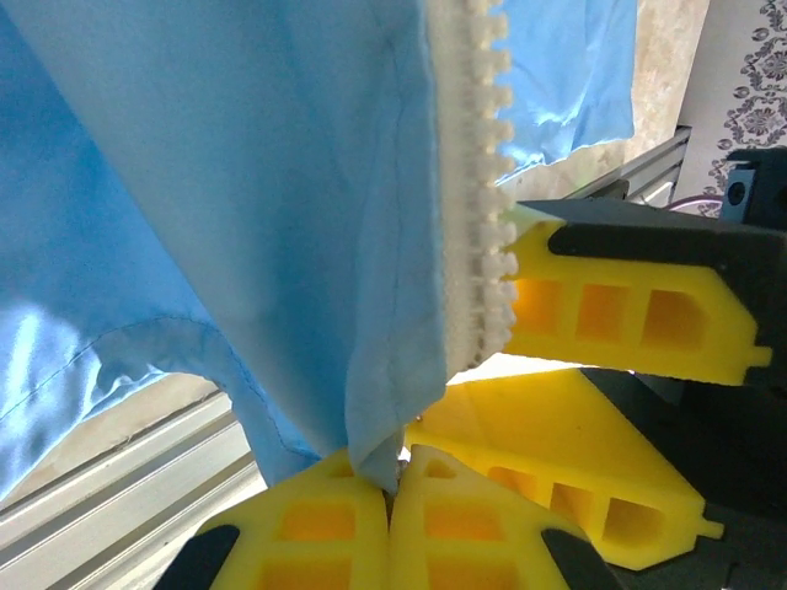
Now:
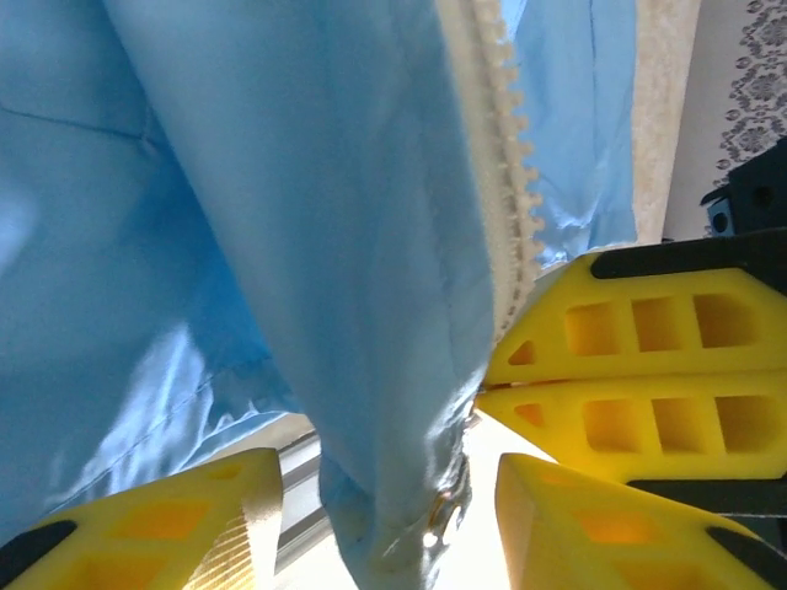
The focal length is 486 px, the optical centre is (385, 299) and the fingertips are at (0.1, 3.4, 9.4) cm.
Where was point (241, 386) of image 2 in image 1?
[136, 347]
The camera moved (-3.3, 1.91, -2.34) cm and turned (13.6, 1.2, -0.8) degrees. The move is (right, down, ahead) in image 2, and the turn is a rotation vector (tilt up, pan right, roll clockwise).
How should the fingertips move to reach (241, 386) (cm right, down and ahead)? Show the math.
Match in image 1: (136, 347)
Lens distortion: small
Without the rotation = (136, 347) rotated by (-13.6, -1.2, 0.8) degrees = (108, 466)
Shift in x = 108 - 241 = -133 px
Pixels from centre = 108 - 385 = -277 px
Depth = (focal length * move right - pixels from centre * move ahead) / shift = (486 * (-3.3) - (-277) * (-2.34)) / (-133) = (-1603.8 - 648.18) / (-133) = -2251.98 / (-133) = 16.9 cm
Right of the camera = (x - centre x) * depth / focal length = (241 - 385) * 16.9 / 486 = -5.0 cm
Down from the camera = (y - centre y) * depth / focal length = (386 - 299) * 16.9 / 486 = 3.0 cm
Offset = (right, down, depth) - fingertips = (-5.0, 3.0, 16.9) - (0.1, 3.4, 9.4) = (-5.1, -0.4, 7.5) cm
If I closed now, would that point be between the fingertips? no
